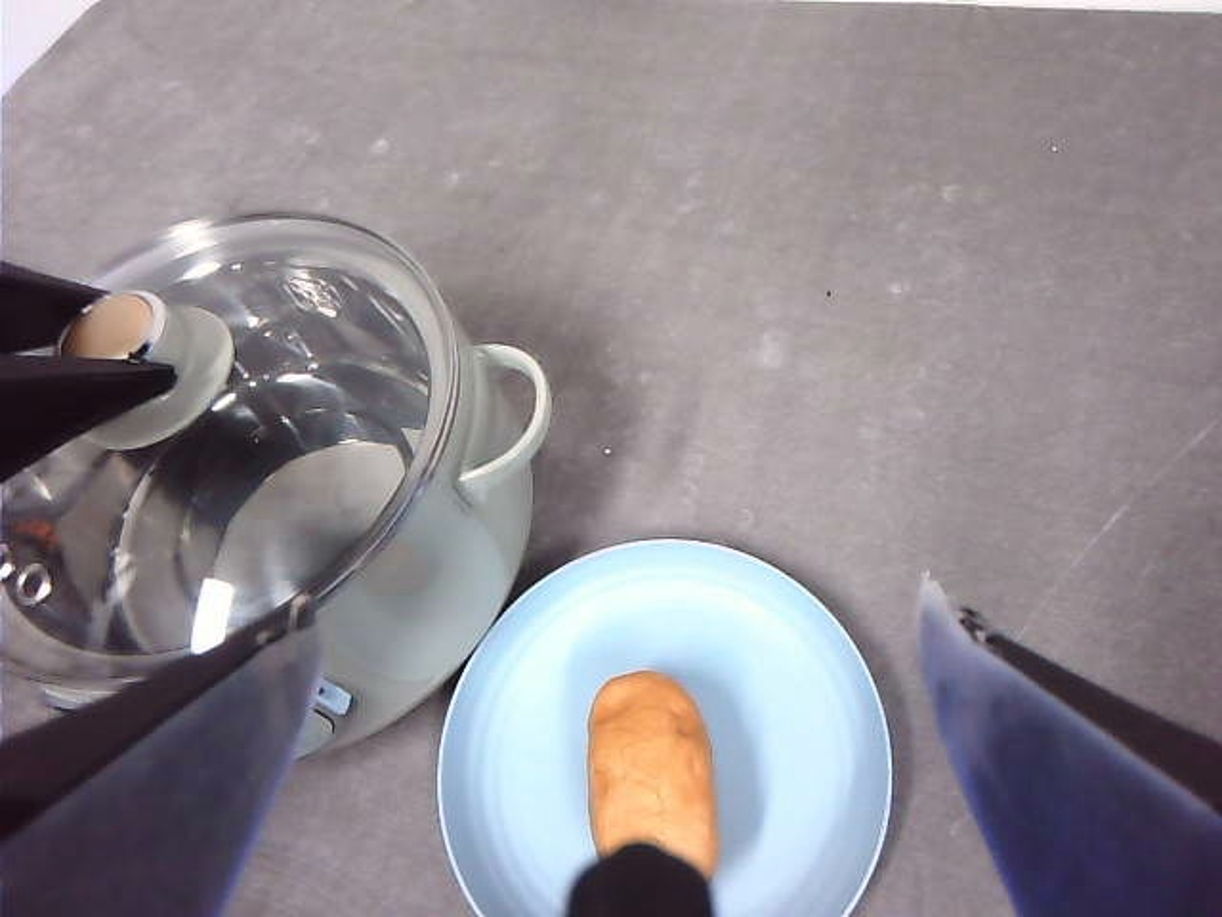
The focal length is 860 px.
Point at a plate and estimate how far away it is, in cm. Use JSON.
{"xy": [764, 652], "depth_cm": 41.5}
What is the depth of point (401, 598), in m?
0.35
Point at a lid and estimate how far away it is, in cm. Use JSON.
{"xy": [251, 461], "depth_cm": 49.2}
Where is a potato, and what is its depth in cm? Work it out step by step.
Position in the image: (650, 763)
Edge pixels: (645, 671), (655, 844)
Apparent size = √((655 − 645)² + (844 − 671)²) = 173 px
Real size ≈ 6.9 cm
Distance from the camera = focal length × real size ÷ apparent size = 860 × 6.9 ÷ 173 = 34.3 cm
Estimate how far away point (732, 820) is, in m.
0.38
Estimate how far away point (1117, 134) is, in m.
0.55
